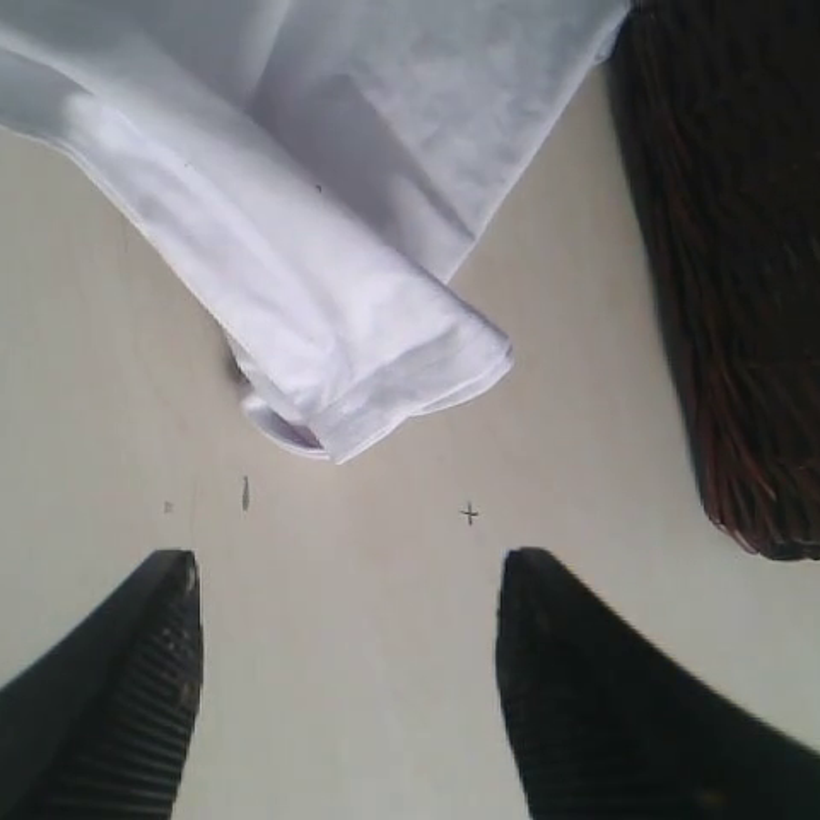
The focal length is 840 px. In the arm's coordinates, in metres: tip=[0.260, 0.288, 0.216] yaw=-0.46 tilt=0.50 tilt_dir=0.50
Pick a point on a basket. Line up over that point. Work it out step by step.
Basket: pixel (776, 257)
Spot straight below the gripper: (166, 483)
Offset right in the image ≈ 0.239 m
Offset up in the image ≈ 0.097 m
Image right, in the arm's axes = (cos(yaw), sin(yaw)) = (cos(-0.46), sin(-0.46)) = (0.896, -0.444)
Image up, in the arm's axes = (-sin(yaw), cos(yaw)) = (0.444, 0.896)
Move = offset right × image right + offset up × image up = 0.239 × (0.896, -0.444) + 0.097 × (0.444, 0.896) = (0.257, -0.019) m
New position = tip + move = (0.260, 0.288) + (0.257, -0.019) = (0.517, 0.269) m
Length of the move = √(0.257² + (-0.019)²) = 0.258 m
Lined up before the move (within 0.02 m)? 0.258 ≥ 0.02, so no
